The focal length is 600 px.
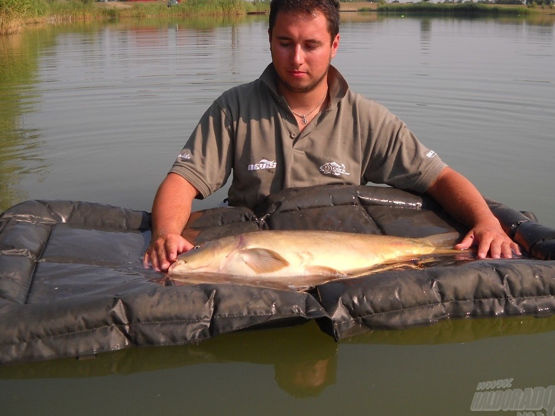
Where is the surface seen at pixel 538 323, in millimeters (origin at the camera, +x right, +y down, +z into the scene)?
(1569, 694, 3595)

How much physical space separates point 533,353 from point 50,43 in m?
23.8

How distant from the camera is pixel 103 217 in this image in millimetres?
4575

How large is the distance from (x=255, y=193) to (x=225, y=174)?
29 centimetres

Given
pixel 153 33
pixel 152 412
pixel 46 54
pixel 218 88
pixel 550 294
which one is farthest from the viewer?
pixel 153 33

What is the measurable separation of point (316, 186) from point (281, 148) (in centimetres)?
40

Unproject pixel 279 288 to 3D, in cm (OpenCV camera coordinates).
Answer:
(1, 48, 359)

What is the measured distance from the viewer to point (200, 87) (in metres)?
13.5

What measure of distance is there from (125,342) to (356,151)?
245 centimetres

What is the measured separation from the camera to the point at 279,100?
4.62 metres

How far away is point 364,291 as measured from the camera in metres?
3.38

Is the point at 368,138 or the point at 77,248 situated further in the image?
the point at 368,138

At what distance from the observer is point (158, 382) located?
3.09 m

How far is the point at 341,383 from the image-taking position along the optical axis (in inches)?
121

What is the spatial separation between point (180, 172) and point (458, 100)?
849 centimetres

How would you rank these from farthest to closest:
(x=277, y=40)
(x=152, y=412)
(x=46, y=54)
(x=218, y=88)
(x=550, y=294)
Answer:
1. (x=46, y=54)
2. (x=218, y=88)
3. (x=277, y=40)
4. (x=550, y=294)
5. (x=152, y=412)

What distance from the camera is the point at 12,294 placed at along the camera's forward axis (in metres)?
3.35

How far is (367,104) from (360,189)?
2.24ft

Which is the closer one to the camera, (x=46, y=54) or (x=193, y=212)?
(x=193, y=212)

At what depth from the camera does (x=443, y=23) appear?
4342 centimetres

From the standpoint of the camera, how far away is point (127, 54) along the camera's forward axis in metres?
20.1

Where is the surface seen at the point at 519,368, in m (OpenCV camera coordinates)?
(1.29, 0.86, 3.20)

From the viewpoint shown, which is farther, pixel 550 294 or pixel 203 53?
pixel 203 53
